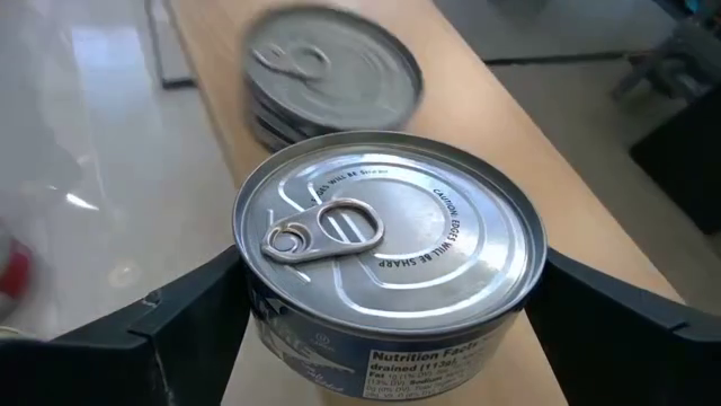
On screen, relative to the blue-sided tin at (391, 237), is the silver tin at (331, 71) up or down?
up

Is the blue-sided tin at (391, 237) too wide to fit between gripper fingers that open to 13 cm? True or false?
false

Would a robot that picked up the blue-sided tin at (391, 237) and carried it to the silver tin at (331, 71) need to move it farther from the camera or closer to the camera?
farther

